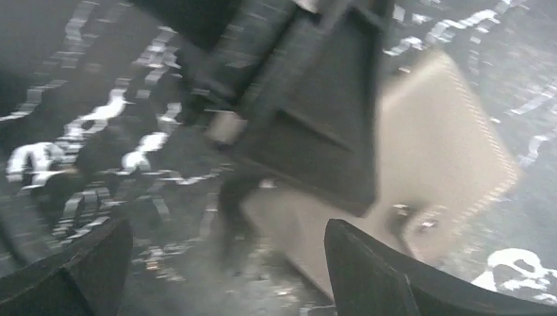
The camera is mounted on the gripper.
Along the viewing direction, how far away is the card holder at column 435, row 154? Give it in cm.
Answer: 18.3 cm.
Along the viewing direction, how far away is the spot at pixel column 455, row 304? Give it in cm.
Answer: 7.0 cm.
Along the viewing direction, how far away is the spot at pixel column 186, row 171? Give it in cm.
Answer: 22.6 cm.
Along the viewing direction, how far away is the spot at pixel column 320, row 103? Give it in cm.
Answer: 15.2 cm.
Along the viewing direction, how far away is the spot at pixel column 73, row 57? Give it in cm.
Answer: 23.7 cm.
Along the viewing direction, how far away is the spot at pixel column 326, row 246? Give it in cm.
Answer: 14.9 cm.
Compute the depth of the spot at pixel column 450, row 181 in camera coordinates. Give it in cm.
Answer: 19.0 cm.
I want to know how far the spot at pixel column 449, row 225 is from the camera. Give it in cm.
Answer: 20.0 cm.
